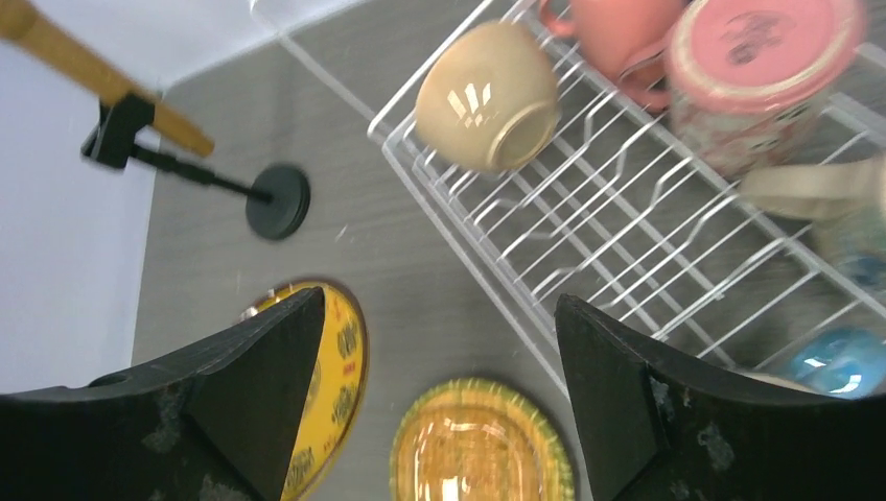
to bring the cream mug near (832, 195) to the yellow plate near (478, 451), closer to camera or farther from camera? Format: JSON
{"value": "farther"}
Is the cream mug near (832, 195) to the right of the yellow plate near (478, 451) or to the left of it, in the image? Format: JSON
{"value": "right"}
Move the pink mug near (620, 28), not the camera: which way, horizontally, gets it centred in the image? Format: JSON
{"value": "left"}
Estimate from the photo: is the beige bowl near (487, 114) within 270 millimeters of the gripper's fingertips in a straight line? Format: JSON
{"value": true}
vertically in the picture, does the cream mug near (832, 195) go down or up to reach the beige bowl near (487, 114)? Format: JSON
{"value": "up"}
Toward the pink mug near (620, 28) in the image: is the cream mug near (832, 195) moved up or down? Format: JSON
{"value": "up"}
To get to the beige bowl near (487, 114), does the yellow plate near (478, 451) need to travel up or down in the frame? Format: JSON
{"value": "up"}
